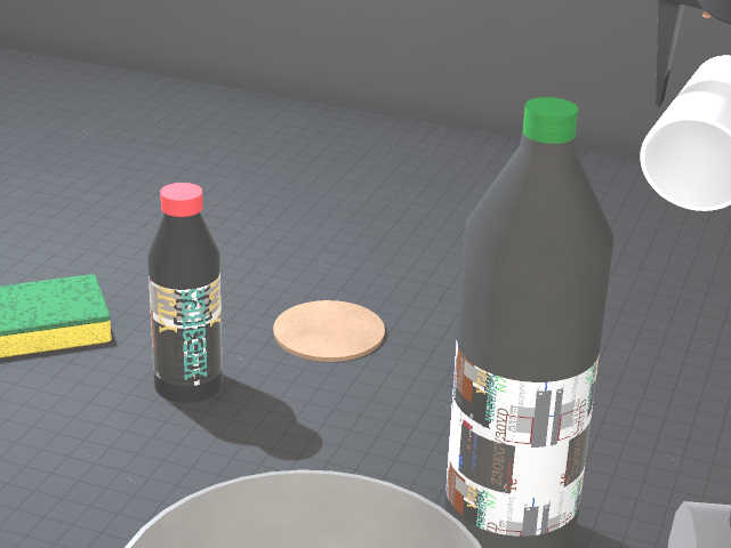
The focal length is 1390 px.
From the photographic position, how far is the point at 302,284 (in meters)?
1.230

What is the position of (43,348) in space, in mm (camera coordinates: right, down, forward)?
(-256, 60, 1117)

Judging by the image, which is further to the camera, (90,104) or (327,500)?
(90,104)

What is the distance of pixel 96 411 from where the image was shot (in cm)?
104.8

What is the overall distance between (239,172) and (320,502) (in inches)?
26.70

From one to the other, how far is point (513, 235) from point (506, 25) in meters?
0.749

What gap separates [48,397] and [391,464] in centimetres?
27.0

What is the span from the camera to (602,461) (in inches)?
39.73

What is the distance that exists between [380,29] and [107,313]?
0.563m

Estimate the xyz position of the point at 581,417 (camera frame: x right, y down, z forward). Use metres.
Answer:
(0.132, 0.088, 0.845)

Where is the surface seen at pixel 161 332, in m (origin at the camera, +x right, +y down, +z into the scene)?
(-0.152, 0.044, 1.038)

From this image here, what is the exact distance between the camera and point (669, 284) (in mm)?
1250

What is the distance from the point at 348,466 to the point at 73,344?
10.59 inches

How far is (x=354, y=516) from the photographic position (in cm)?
80.8

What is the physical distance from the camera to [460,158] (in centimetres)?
148.6

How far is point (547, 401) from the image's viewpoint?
32.38 inches

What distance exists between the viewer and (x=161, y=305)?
1026 mm

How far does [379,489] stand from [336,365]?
1.071 feet

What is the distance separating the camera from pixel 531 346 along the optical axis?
80.4 centimetres
